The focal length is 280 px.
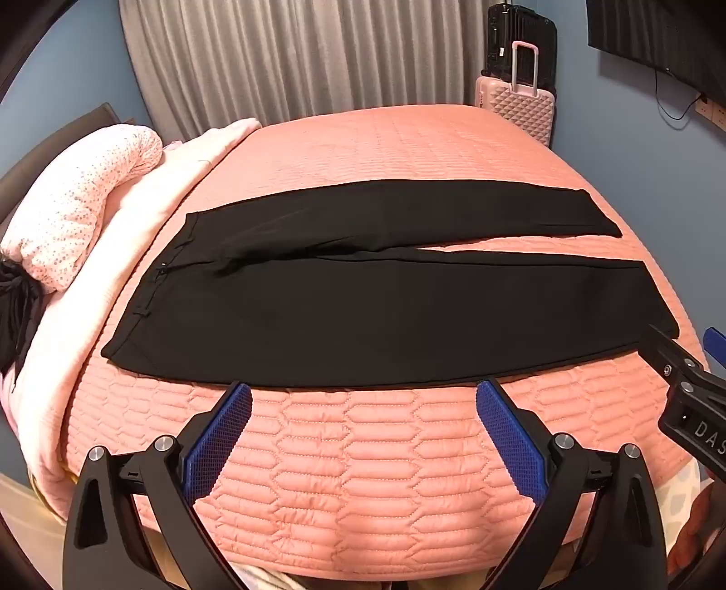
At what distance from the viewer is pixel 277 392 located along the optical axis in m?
0.28

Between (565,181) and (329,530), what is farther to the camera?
(565,181)

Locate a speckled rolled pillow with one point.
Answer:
[76, 204]

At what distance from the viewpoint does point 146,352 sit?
316 millimetres

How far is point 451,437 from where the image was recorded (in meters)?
0.23

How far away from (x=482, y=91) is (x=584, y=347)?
1568 mm

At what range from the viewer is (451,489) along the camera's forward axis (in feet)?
0.67

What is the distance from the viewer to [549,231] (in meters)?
0.40

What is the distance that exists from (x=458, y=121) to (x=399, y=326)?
91.5cm

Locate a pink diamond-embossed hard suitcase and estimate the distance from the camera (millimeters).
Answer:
[522, 109], 1085 millimeters

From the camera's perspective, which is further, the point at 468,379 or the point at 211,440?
the point at 468,379

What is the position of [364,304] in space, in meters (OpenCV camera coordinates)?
(0.001, -0.002, 0.333)

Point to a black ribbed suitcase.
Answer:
(522, 36)

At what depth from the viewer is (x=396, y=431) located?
245 millimetres

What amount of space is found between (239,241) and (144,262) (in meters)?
0.27

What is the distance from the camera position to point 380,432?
245mm

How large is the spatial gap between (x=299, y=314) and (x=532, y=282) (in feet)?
1.00

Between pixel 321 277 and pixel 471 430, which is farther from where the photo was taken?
pixel 321 277

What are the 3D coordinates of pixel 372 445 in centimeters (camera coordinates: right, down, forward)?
(0.8, 12.8, 23.8)

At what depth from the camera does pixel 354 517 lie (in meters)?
0.20

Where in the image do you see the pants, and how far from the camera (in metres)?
(363, 317), 0.321 metres
